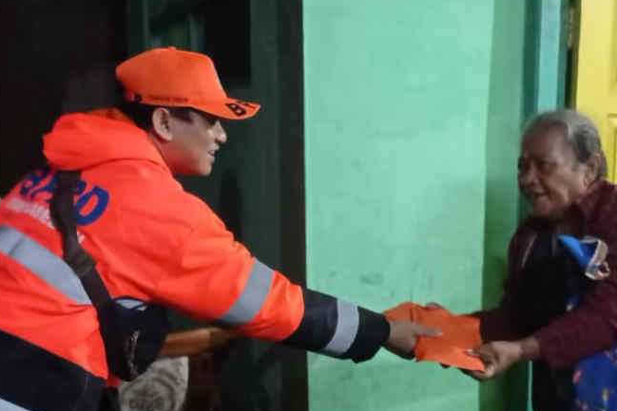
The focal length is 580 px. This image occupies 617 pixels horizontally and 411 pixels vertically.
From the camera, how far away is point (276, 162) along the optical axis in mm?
2050

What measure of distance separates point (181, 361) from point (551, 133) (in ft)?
4.96

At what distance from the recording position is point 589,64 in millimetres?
1934

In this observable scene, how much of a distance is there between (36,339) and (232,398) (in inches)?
66.6

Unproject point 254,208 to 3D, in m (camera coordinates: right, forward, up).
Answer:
(-0.22, 2.37, -0.01)

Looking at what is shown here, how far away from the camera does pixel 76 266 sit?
1174mm

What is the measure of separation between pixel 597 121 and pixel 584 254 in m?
0.75

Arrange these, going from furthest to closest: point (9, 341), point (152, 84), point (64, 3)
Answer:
point (64, 3), point (152, 84), point (9, 341)

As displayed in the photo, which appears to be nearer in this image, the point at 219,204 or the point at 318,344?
the point at 318,344

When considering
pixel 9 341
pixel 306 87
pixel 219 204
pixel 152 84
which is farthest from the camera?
pixel 219 204

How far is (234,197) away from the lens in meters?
2.63

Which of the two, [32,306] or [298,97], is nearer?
[32,306]

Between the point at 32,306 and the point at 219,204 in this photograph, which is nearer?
the point at 32,306

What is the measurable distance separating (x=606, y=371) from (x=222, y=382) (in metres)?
1.79

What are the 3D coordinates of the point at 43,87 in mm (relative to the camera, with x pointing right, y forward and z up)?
(-2256, 4908, 1002)

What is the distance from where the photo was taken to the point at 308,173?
180 centimetres

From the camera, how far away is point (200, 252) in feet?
4.13

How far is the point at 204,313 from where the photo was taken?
134 cm

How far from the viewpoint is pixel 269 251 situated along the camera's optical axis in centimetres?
222

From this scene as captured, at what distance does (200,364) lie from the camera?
2.46 metres

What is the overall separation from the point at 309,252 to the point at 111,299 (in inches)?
29.2

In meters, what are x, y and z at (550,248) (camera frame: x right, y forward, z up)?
(0.68, 1.63, -0.12)

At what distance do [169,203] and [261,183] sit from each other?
102cm
